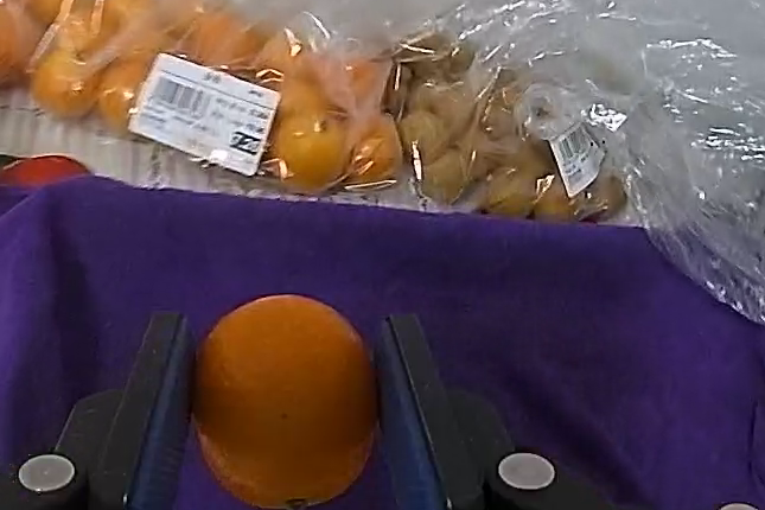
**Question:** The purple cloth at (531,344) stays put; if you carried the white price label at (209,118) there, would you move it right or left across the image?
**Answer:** right

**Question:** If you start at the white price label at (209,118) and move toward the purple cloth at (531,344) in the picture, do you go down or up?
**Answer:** down

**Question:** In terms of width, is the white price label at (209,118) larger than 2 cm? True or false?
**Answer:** true

